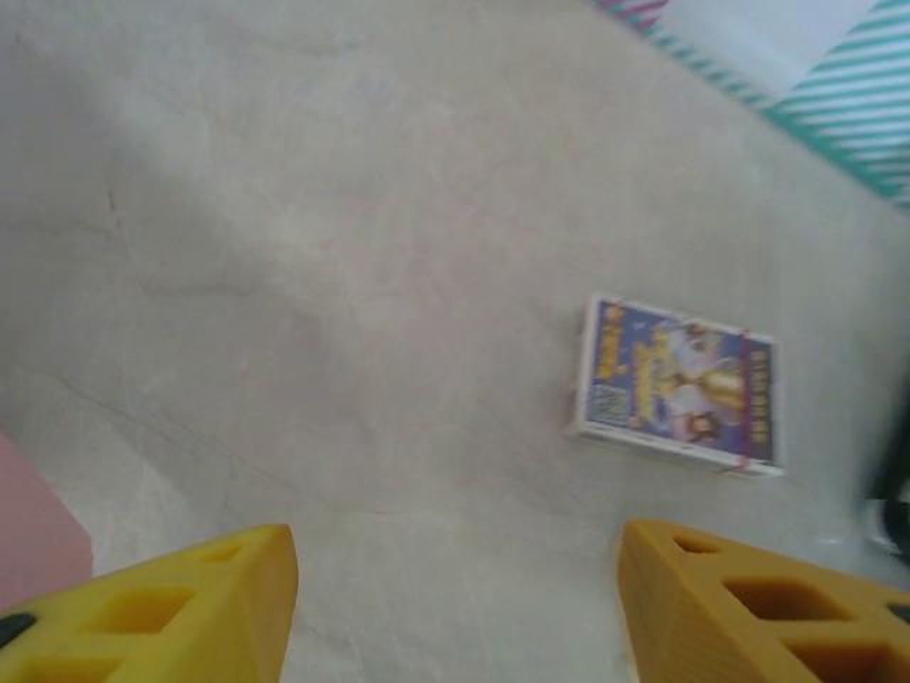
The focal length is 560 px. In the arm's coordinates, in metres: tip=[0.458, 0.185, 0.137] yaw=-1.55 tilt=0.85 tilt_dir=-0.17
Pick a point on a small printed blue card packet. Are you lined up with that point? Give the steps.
Small printed blue card packet: at (674, 386)
Spot straight below the gripper: (385, 557)
Gap right in the image ≈ 0.112 m
Gap up in the image ≈ 0.064 m
Image right, in the arm's axes = (cos(yaw), sin(yaw)) = (cos(-1.55), sin(-1.55)) = (0.021, -1.000)
Image up, in the arm's axes = (-sin(yaw), cos(yaw)) = (1.000, 0.021)
Move = gap right × image right + gap up × image up = 0.112 × (0.021, -1.000) + 0.064 × (1.000, 0.021) = (0.066, -0.111) m
Goal = tip + move = (0.458, 0.185) + (0.066, -0.111) = (0.524, 0.074) m
Length of the move = √(0.066² + (-0.111)²) = 0.129 m
Lined up (within 0.02 m)? 0.129 ≥ 0.02, so no
